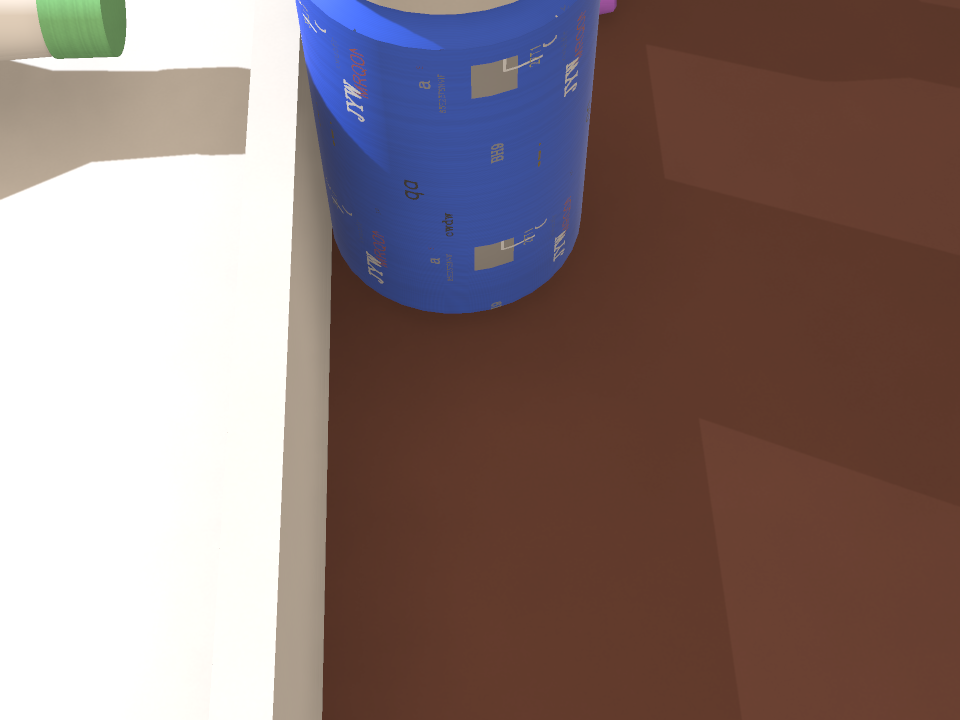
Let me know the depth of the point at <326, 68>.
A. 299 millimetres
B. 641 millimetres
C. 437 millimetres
A
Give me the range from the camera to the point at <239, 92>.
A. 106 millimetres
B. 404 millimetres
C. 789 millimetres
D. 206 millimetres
B
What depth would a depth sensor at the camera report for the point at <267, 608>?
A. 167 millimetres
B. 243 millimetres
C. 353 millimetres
B
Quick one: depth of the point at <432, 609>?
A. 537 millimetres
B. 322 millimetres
B
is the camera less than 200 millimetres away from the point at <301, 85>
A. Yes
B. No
B
